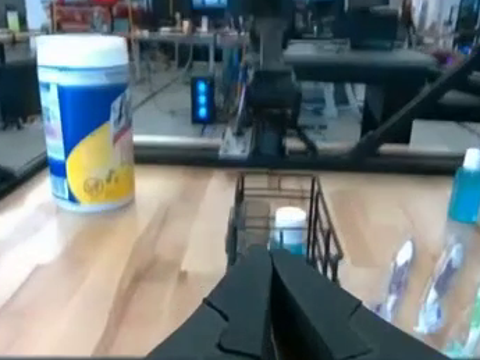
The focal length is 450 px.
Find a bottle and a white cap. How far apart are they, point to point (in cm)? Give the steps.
Bottle: pixel (469, 182), depth ≈ 63.1 cm
White cap: pixel (64, 50), depth ≈ 54.9 cm
Difference across the image ≈ 56.4 cm
Depth difference = 63.1 − 54.9 = 8.2 cm
Straight-line distance = √(difference across the image² + depth difference²) = √(56.4² + 8.2²) = 57.0 cm
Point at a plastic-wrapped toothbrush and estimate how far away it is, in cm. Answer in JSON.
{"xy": [401, 264], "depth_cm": 53.4}
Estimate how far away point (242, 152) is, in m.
0.862
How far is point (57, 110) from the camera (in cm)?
57.7
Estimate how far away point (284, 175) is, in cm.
82.2
